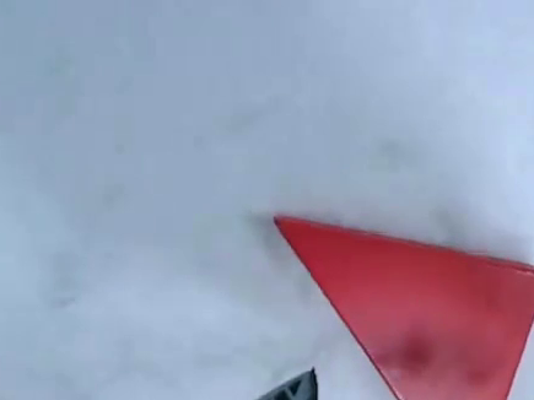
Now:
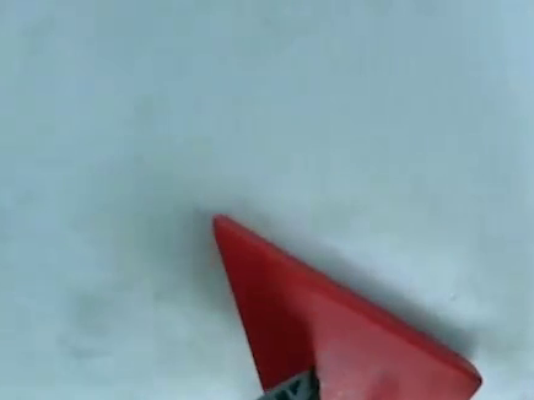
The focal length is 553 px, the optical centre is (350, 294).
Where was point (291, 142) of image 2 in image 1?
[198, 61]
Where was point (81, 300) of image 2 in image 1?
[61, 260]
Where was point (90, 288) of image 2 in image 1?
[65, 247]
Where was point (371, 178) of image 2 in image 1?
[279, 74]
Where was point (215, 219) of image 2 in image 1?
moved
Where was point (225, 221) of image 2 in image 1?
moved
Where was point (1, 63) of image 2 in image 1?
out of view
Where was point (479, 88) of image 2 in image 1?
out of view
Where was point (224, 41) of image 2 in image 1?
out of view
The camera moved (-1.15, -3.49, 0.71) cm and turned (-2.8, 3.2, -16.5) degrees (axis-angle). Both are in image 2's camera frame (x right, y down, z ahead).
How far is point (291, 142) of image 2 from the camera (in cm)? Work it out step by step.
Same point in image 1: (198, 61)
Lens distortion: small
Without the rotation = (198, 61) rotated by (2.8, -3.2, 16.5) degrees = (240, -14)
Parallax in y = -14 - 142 = -156 px
Pixels from centre = -14 - 294 = -308 px
Depth = (focal length · move down - pixels from centre · move ahead) / parallax = (553 · (-3.49) - (-308) · 0.71) / (-156) = (-1929.97 - (-218.68)) / (-156) = -1711.29 / (-156) = 11.0 cm
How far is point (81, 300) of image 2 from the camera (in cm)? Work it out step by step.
Same point in image 1: (61, 260)
Lens distortion: small
Without the rotation = (61, 260) rotated by (2.8, -3.2, 16.5) degrees = (45, 143)
Parallax in y = 143 - 300 = -157 px
Pixels from centre = 143 - 294 = -151 px
Depth = (focal length · move down - pixels from centre · move ahead) / parallax = (553 · (-3.49) - (-151) · 0.71) / (-157) = (-1929.97 - (-107.21)) / (-157) = -1822.76 / (-157) = 11.6 cm
